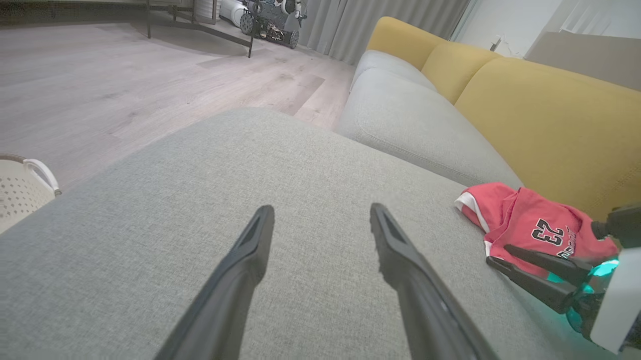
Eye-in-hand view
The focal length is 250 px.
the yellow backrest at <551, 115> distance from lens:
75.6 cm
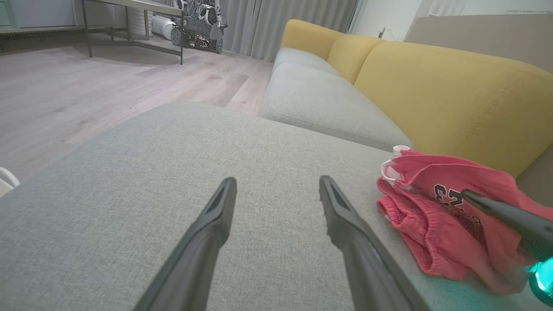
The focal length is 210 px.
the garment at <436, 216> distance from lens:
22.8 cm
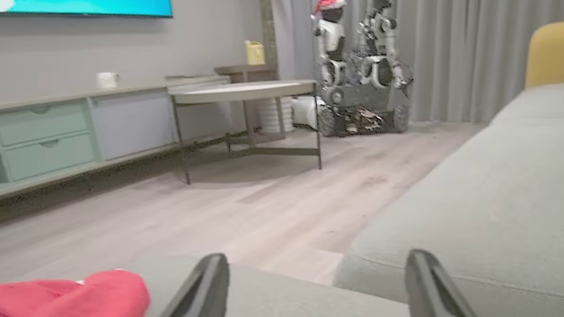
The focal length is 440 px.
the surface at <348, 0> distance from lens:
391.3 cm
